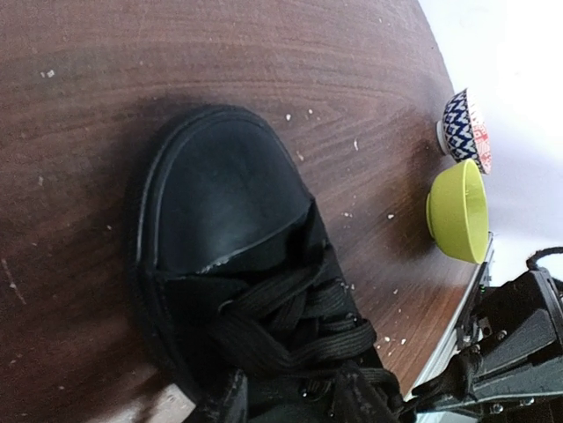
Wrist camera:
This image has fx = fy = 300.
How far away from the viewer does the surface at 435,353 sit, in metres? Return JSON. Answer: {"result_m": 0.301}
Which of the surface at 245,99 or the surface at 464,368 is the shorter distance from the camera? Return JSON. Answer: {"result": "surface at 464,368"}
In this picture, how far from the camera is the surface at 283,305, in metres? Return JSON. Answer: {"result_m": 0.098}
